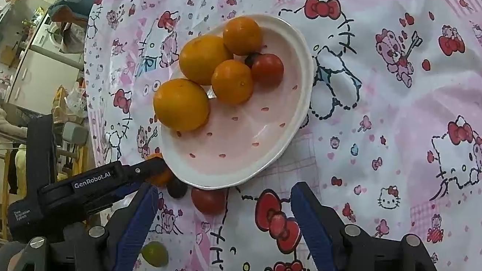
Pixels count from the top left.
Query: Give your best guess for how wide the red tomato at (267, 69) is. Reply in plain English.
Result: Looks like 1.3 inches.
Query: Camera-to-red tomato at (267, 69) range? Reply in plain English.
Result: Around 8.1 inches.
